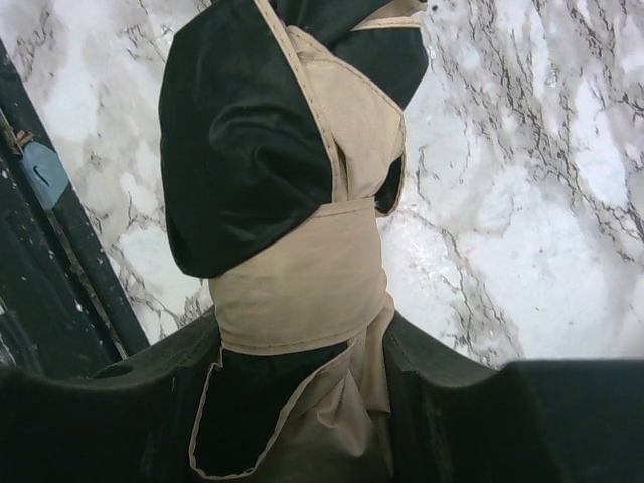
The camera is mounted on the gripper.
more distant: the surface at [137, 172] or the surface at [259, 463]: The surface at [137, 172].
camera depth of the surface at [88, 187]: 22.7 cm.
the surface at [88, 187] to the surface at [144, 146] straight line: 4.2 cm.
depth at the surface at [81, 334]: 24.9 cm.
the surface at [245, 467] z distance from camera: 9.4 cm.
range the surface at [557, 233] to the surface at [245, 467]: 21.8 cm.
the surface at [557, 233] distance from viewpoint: 23.2 cm.
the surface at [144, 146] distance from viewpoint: 22.2 cm.
